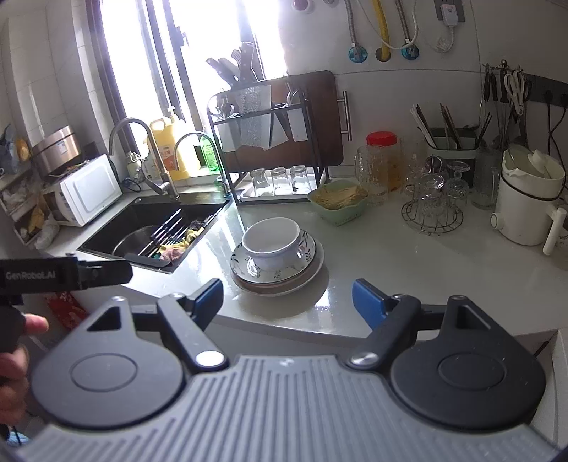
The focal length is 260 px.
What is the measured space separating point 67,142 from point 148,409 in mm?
1678

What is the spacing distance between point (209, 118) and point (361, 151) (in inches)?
17.85

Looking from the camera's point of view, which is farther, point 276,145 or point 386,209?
point 276,145

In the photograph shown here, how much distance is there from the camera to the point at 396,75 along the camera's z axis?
64.3 cm

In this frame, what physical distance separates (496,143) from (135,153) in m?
1.660

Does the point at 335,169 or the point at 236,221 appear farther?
the point at 335,169

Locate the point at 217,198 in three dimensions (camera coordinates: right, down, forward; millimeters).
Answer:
(-263, -76, 978)

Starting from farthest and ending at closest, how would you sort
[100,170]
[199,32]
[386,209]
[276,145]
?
[100,170]
[199,32]
[276,145]
[386,209]

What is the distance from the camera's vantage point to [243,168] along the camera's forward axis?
0.888 metres

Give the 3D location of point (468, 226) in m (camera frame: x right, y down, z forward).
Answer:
(0.456, 0.020, 0.538)

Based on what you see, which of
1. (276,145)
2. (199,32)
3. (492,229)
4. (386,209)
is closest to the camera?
(492,229)

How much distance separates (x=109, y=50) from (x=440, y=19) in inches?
62.39

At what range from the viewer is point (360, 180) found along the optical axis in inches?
27.66

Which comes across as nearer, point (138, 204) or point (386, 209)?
point (386, 209)

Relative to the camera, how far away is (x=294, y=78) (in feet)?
2.173

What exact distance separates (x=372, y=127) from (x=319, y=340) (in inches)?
25.08

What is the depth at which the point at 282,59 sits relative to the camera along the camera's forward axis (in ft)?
2.411

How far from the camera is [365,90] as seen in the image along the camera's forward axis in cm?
69.9

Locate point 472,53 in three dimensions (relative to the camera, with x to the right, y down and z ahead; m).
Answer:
(0.553, -0.489, 0.506)

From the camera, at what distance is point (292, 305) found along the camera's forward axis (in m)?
0.478

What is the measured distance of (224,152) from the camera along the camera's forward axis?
784 mm

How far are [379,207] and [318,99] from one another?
368 millimetres

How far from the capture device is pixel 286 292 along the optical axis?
47.1 cm
